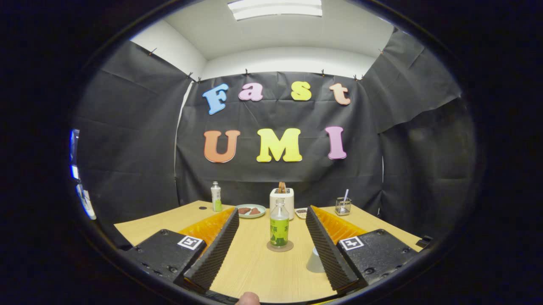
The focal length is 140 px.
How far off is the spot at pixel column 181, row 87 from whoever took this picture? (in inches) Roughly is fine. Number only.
34

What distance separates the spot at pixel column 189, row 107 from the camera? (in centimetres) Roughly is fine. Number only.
100

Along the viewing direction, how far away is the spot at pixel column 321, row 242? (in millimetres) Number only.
84

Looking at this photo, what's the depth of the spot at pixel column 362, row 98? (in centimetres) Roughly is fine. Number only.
102

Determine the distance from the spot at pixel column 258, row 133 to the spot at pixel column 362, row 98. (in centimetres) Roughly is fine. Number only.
107

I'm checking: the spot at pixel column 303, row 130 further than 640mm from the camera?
Yes

